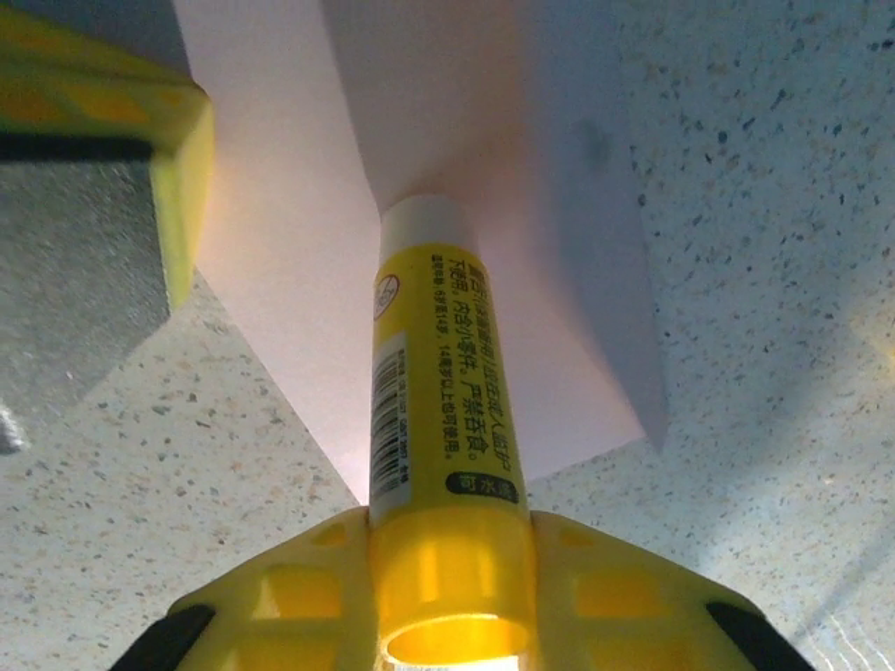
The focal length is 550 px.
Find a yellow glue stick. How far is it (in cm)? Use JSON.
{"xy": [452, 545], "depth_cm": 7.2}
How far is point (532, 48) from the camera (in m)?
0.120
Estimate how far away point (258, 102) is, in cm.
11.6
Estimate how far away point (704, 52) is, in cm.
12.6
